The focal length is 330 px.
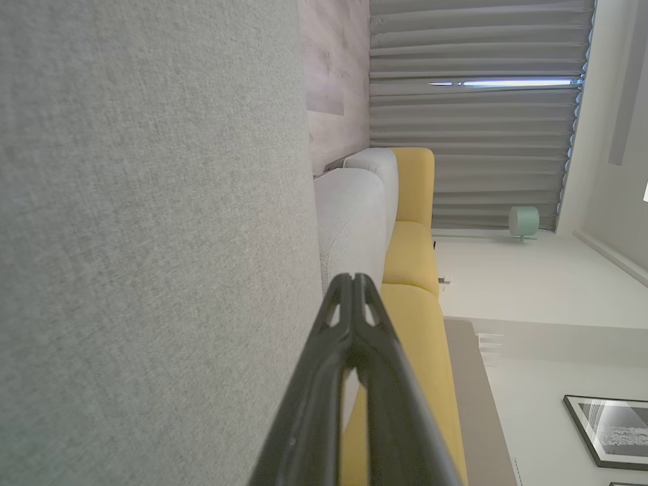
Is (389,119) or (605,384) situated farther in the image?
(389,119)

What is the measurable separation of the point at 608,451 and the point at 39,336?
6.660 feet

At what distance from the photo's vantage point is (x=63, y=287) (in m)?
0.12

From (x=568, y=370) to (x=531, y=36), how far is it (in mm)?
2935

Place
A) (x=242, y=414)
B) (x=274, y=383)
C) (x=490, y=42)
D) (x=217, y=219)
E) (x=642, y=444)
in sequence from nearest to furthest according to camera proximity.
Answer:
1. (x=217, y=219)
2. (x=242, y=414)
3. (x=274, y=383)
4. (x=642, y=444)
5. (x=490, y=42)

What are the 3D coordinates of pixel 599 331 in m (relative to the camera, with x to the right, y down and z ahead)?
(1.591, 0.513, 1.730)

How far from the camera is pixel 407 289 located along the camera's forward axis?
1.66 meters

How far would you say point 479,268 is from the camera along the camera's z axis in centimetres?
255.1

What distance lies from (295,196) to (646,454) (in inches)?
78.64

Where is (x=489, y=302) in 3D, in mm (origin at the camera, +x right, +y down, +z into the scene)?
(1082, 389, 2051)

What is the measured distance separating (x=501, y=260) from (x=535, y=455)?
5.517 ft

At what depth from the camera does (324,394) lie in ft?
0.21

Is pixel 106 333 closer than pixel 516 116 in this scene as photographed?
Yes

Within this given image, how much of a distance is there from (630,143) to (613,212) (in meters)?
0.61

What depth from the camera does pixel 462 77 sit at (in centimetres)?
314.6

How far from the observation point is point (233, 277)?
21.8cm

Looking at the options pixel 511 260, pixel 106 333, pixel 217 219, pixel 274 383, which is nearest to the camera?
pixel 106 333

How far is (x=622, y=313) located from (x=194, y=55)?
257.1cm

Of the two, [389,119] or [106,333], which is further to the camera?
[389,119]

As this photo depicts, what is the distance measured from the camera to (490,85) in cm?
310.2

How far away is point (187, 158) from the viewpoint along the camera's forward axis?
17.6cm

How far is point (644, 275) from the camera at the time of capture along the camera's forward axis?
2193mm

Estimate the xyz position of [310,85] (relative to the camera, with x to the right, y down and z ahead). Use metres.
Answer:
(-0.058, -0.728, 1.552)
